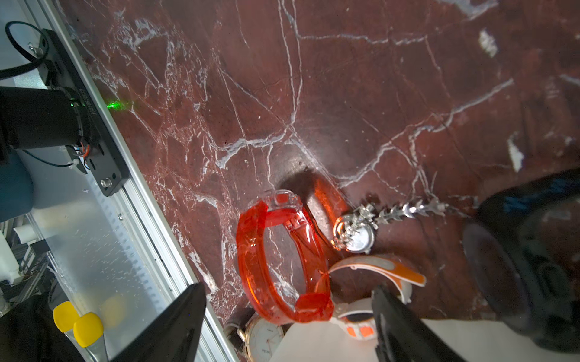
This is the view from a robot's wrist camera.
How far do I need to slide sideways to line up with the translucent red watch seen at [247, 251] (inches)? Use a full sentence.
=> The left-right offset of the translucent red watch seen at [247, 251] with respect to the end effector is 0.8 in to the left.
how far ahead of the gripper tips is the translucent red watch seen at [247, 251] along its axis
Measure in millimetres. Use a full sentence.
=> For the fingertips to be even with the translucent red watch seen at [247, 251], the arm must advance 21 mm.
